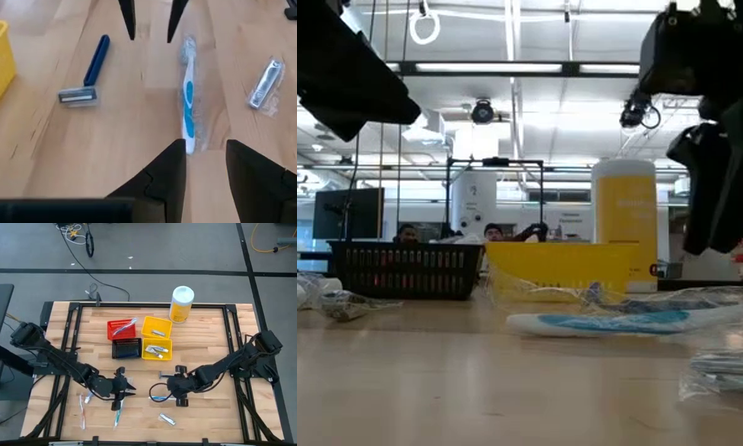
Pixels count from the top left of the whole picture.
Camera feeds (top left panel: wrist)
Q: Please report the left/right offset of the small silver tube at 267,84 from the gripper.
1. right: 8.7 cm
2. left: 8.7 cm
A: 1
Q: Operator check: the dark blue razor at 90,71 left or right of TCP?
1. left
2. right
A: 1
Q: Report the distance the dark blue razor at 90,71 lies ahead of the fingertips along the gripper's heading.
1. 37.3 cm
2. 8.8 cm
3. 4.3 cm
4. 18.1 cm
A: 4
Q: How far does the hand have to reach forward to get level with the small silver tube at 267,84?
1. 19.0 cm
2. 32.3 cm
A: 1
